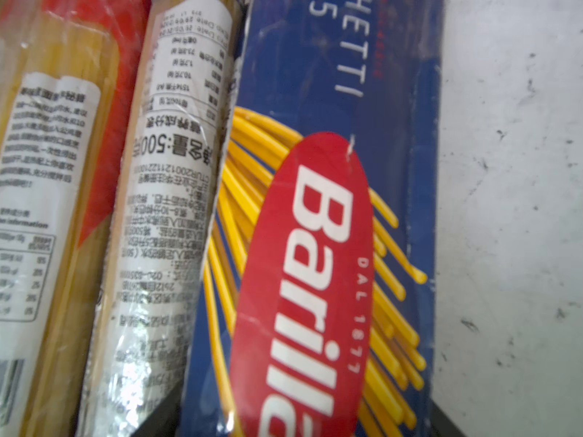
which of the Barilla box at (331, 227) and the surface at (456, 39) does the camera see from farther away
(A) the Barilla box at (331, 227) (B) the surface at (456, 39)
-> (B)
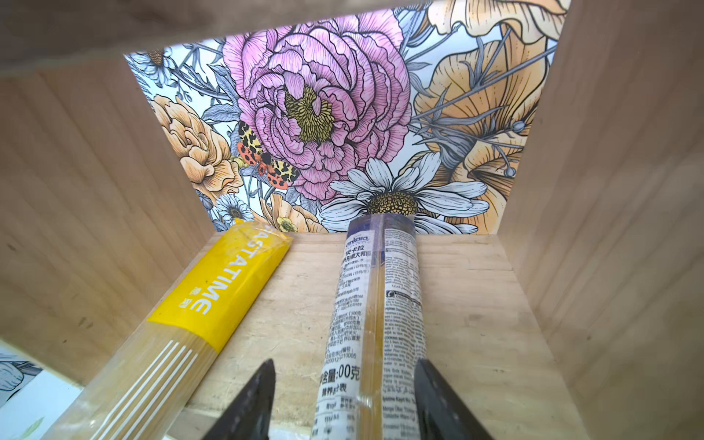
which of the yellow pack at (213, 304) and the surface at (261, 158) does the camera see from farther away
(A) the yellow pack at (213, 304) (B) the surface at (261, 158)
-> (B)
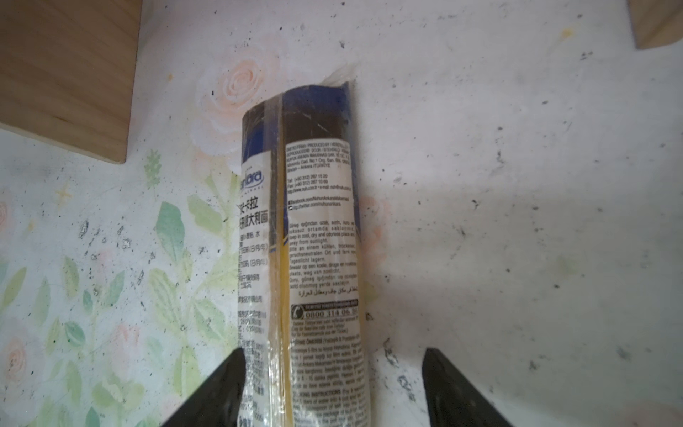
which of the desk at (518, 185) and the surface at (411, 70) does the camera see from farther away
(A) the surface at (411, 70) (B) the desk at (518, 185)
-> (A)
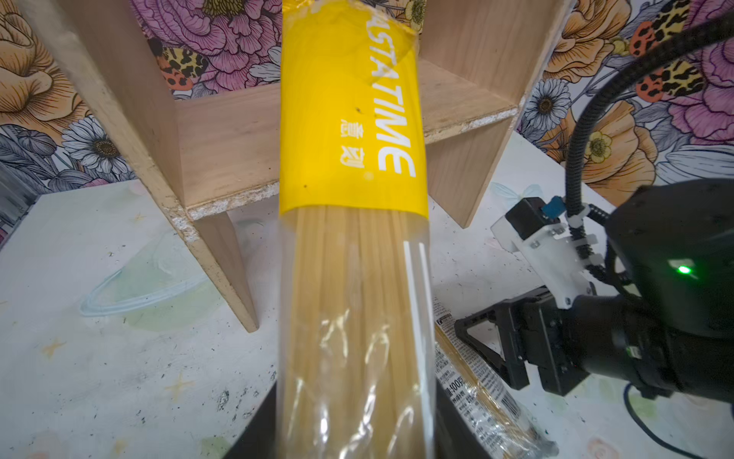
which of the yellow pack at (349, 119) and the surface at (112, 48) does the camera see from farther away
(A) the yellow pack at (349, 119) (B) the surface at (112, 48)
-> (B)
